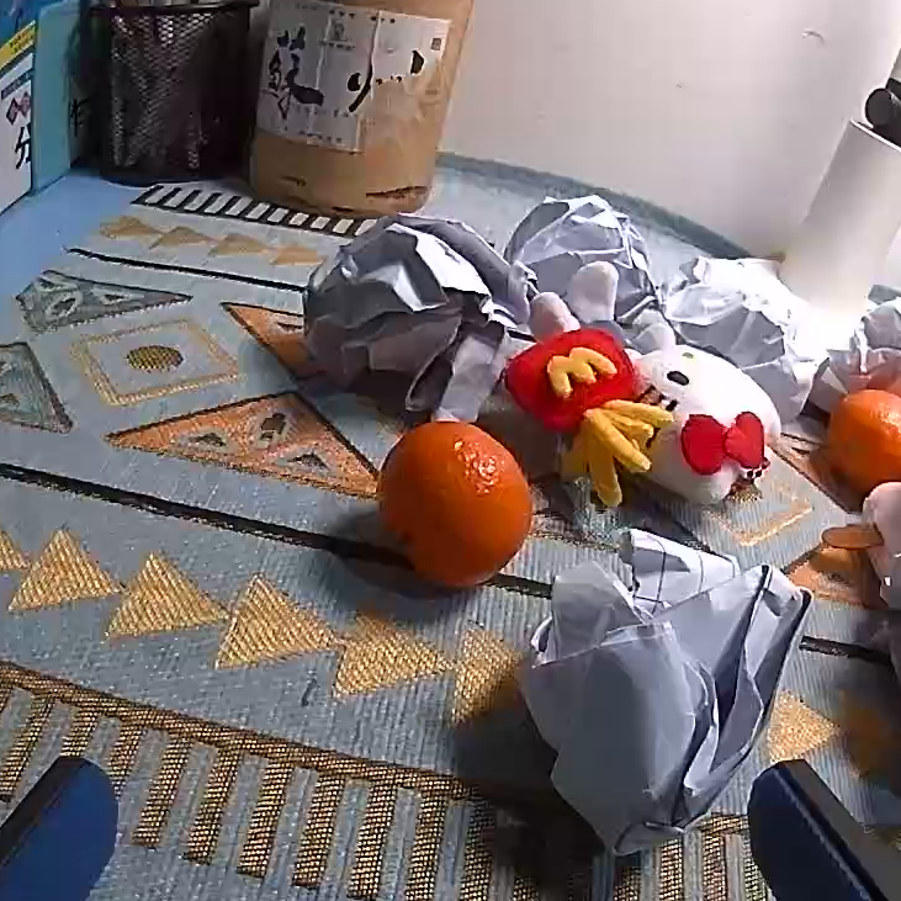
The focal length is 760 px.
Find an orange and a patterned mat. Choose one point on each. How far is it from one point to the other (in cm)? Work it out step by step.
Orange: pixel (454, 502), depth ~ 16.7 cm
Patterned mat: pixel (213, 660), depth ~ 16.2 cm
Gap in the image plane ~ 6.4 cm
Depth gap = 16.7 - 16.2 = 0.5 cm
Distance = sqrt(gap in the image plane**2 + depth gap**2) = sqrt(6.4**2 + 0.5**2) = 6.4 cm
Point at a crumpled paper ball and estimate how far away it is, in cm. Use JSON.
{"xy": [651, 697], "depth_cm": 12.5}
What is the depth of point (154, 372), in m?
0.230
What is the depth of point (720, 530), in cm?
22.6
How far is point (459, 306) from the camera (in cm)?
20.7
